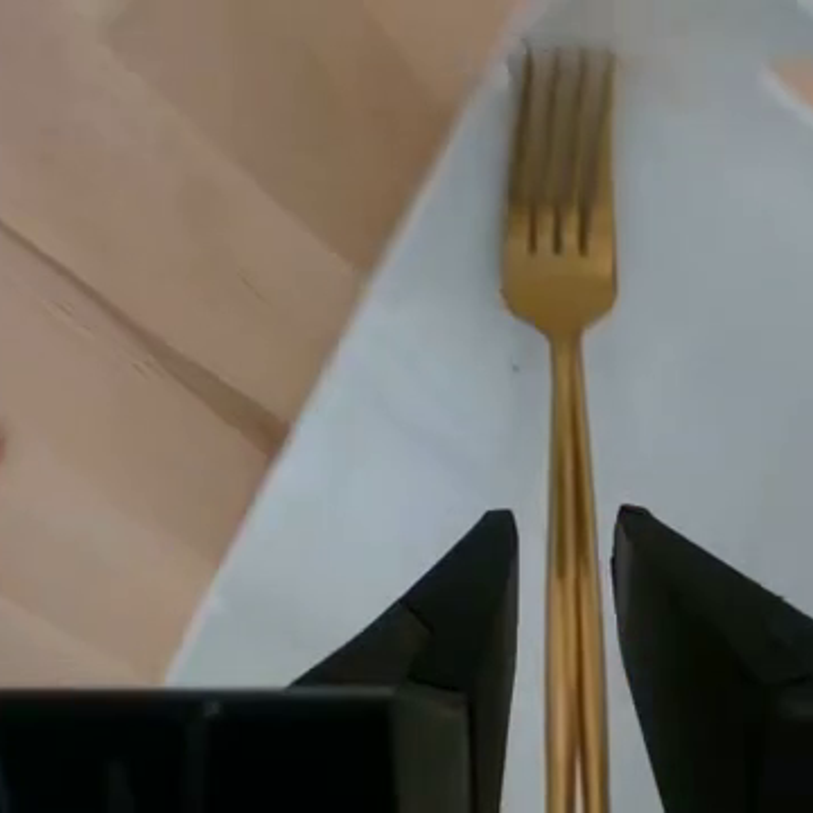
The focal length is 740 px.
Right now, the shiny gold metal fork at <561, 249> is 3.2 in from the gripper tips.
